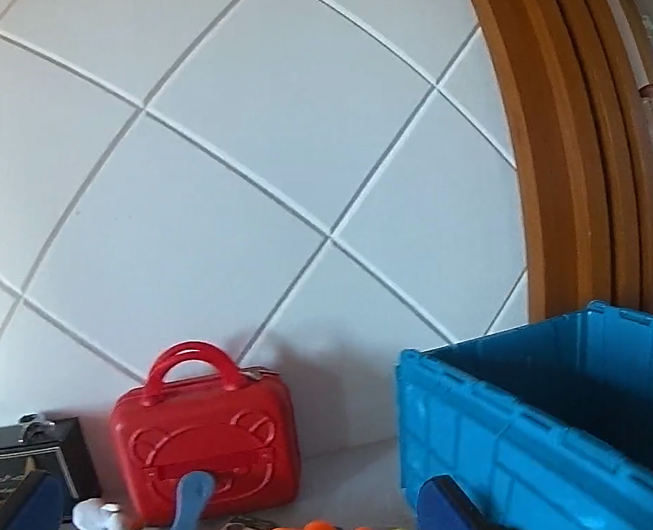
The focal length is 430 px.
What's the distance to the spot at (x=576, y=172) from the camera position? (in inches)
32 inches

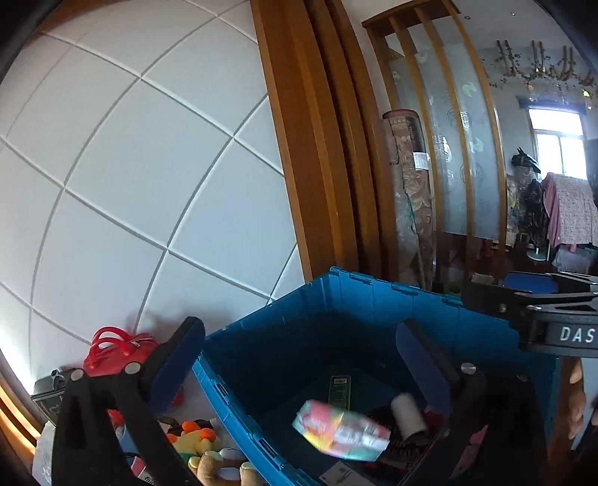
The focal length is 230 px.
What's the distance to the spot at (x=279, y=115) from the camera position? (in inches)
26 inches

